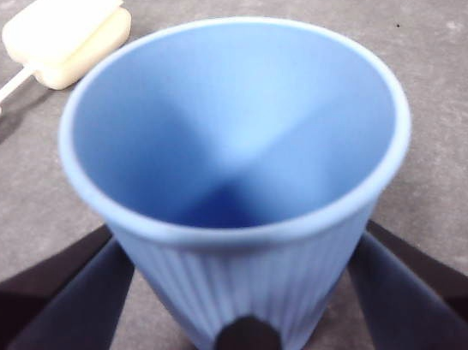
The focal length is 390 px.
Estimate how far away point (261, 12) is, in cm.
32.0
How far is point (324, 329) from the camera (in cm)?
15.6
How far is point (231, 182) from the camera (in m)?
0.14
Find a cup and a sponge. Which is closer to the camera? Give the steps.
Cup: at (236, 136), depth ~ 13.1 cm
Sponge: at (69, 29), depth ~ 25.1 cm
Depths: 13.1 < 25.1
Closer to the camera: cup
